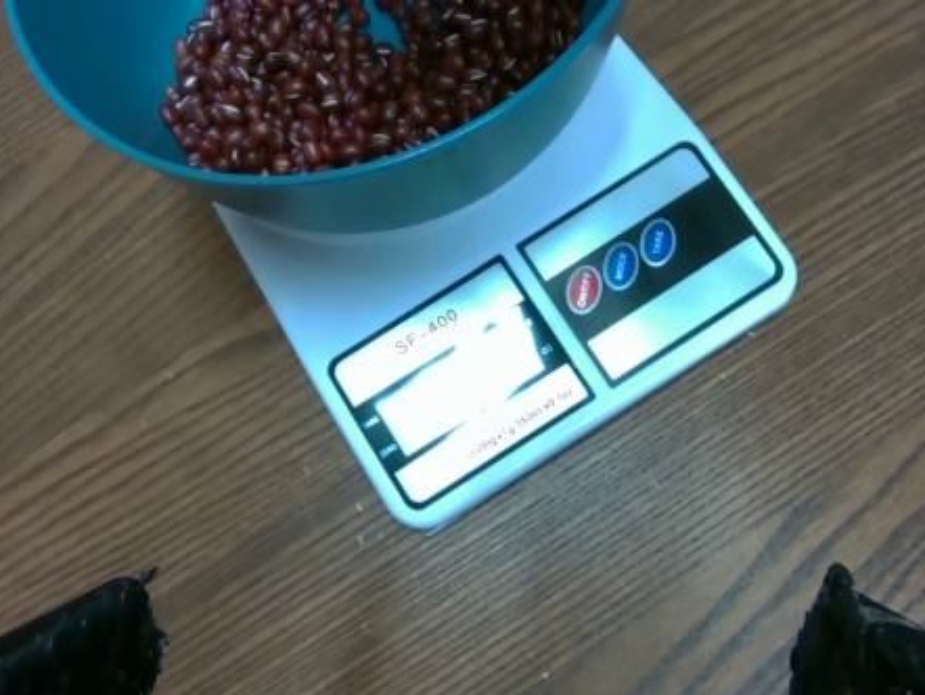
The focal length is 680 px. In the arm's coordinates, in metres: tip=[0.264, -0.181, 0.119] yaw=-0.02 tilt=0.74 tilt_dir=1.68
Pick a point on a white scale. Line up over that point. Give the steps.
White scale: pixel (490, 323)
Where the gripper would land: (532, 594)
Error right in the picture ≈ -0.012 m
Error up in the picture ≈ 0.083 m
Picture right, in the arm's axes = (cos(yaw), sin(yaw)) = (cos(-0.02), sin(-0.02)) = (1.000, -0.020)
Picture up, in the arm's axes = (-sin(yaw), cos(yaw)) = (0.020, 1.000)
Move = error right · picture right + error up · picture up = -0.012 · (1.000, -0.020) + 0.083 · (0.020, 1.000) = (-0.010, 0.083) m
New position = tip + move = (0.264, -0.181) + (-0.010, 0.083) = (0.254, -0.098) m
Length of the move = √((-0.010)² + 0.083²) = 0.084 m
Lined up before the move (within 0.02 m)? 0.084 ≥ 0.02, so no
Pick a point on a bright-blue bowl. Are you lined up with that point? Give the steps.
Bright-blue bowl: pixel (95, 42)
Where the gripper would land: (532, 594)
Error right in the picture ≈ -0.117 m
Error up in the picture ≈ 0.148 m
Picture right, in the arm's axes = (cos(yaw), sin(yaw)) = (cos(-0.02), sin(-0.02)) = (1.000, -0.020)
Picture up, in the arm's axes = (-sin(yaw), cos(yaw)) = (0.020, 1.000)
Move = error right · picture right + error up · picture up = -0.117 · (1.000, -0.020) + 0.148 · (0.020, 1.000) = (-0.114, 0.150) m
New position = tip + move = (0.264, -0.181) + (-0.114, 0.150) = (0.150, -0.031) m
Length of the move = √((-0.114)² + 0.150²) = 0.188 m
Lined up (within 0.02 m)? 0.188 ≥ 0.02, so no
